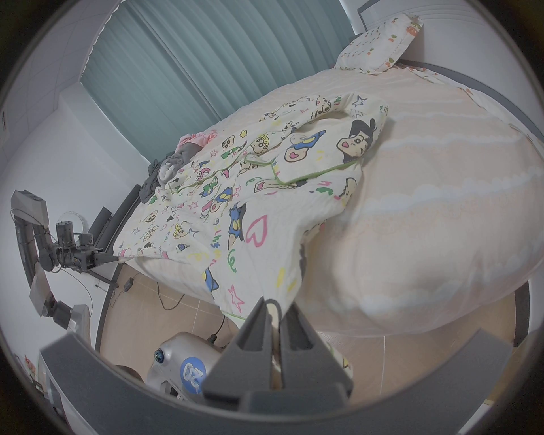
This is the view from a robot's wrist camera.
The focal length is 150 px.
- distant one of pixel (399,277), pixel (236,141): pixel (236,141)
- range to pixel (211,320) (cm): 56.7
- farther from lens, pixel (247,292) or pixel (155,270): pixel (155,270)
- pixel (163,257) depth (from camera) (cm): 20.2
